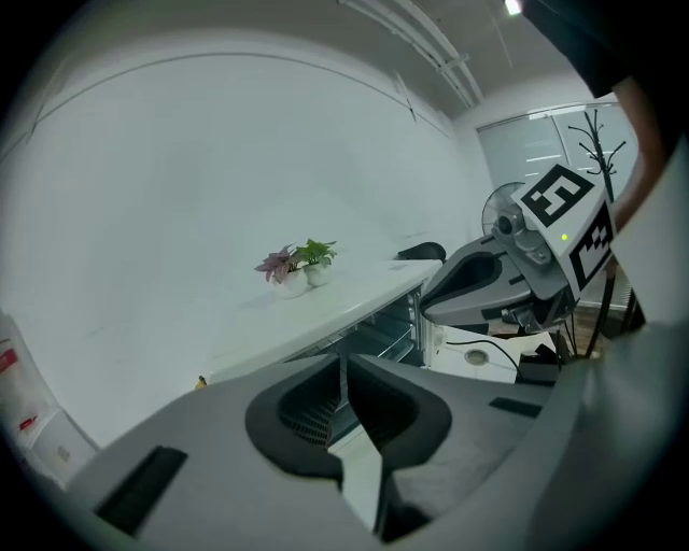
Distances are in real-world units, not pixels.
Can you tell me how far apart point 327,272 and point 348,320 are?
139 millimetres

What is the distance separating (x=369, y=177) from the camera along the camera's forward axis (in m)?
0.741

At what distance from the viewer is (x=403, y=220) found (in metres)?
0.890

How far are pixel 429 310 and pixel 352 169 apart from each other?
29.76 inches

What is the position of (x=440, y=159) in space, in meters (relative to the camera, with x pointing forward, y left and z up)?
(1.229, -0.938, 1.118)

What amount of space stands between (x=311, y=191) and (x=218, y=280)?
458 mm

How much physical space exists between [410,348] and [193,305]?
622mm

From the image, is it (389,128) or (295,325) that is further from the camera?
(389,128)

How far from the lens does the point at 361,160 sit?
2.324 ft

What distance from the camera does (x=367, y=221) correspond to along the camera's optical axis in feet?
2.428

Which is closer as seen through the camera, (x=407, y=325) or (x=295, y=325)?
(x=295, y=325)

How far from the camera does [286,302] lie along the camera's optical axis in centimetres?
25.4

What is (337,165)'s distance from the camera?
63.8 cm

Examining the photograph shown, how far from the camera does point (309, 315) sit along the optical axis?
0.190 meters

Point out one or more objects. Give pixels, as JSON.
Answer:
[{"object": "wire rack", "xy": [388, 330]}]

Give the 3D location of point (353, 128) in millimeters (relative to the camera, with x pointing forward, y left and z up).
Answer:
(676, -54, 769)

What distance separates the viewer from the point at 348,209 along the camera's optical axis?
678 mm

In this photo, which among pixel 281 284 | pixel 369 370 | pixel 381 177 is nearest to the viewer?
pixel 369 370
